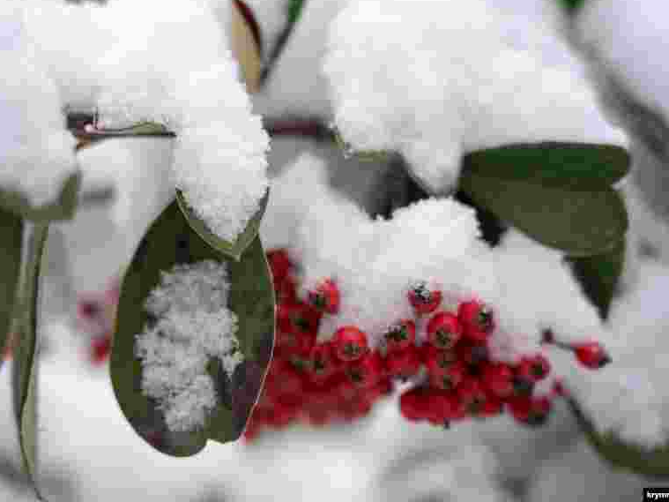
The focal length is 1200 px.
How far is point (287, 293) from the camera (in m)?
0.249
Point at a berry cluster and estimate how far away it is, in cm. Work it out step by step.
Pixel: (402, 358)
Edges: (275, 353), (600, 366)
Apparent size = sqrt((600 - 275)^2 + (366 - 353)^2) = 325 px
Actual size ≈ 6.7 cm
Depth = focal length * actual size / apparent size = 1200 * 6.7 / 325 = 24.7 cm
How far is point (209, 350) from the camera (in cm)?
22.5
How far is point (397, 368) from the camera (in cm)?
23.6
